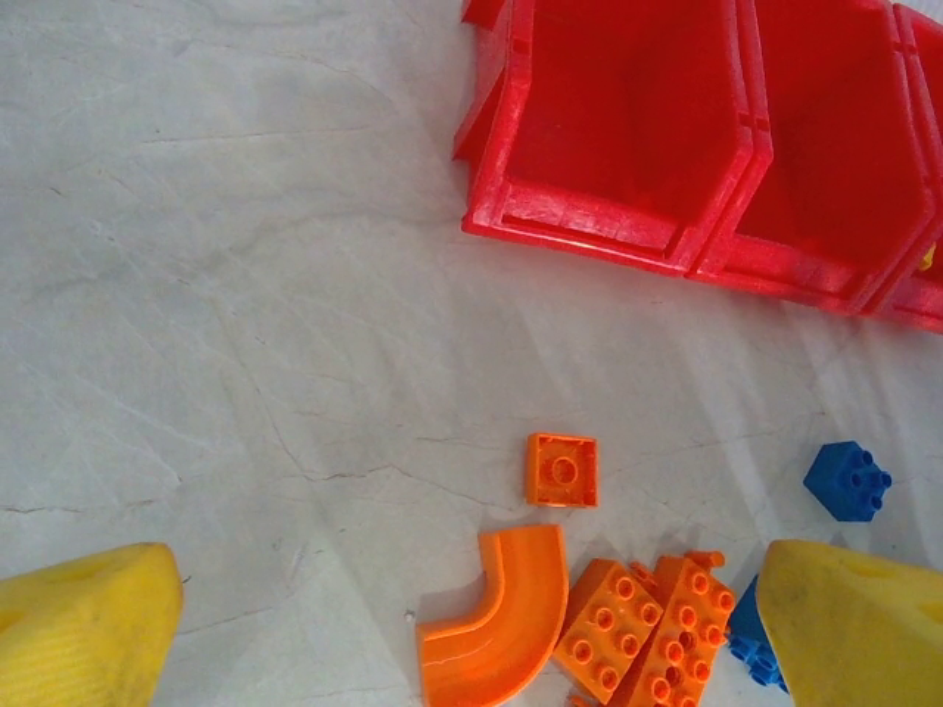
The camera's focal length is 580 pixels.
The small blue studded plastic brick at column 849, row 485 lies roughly 11.6 in from the fingertips.
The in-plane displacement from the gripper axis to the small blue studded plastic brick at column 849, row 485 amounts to 8.1 in to the right and 4.8 in down.
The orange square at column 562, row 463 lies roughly 7.1 in from the fingertips.
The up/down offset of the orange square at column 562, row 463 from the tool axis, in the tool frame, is 3.5 in down.
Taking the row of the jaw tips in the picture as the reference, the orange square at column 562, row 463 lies above it.
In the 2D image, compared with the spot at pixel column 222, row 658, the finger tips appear higher.
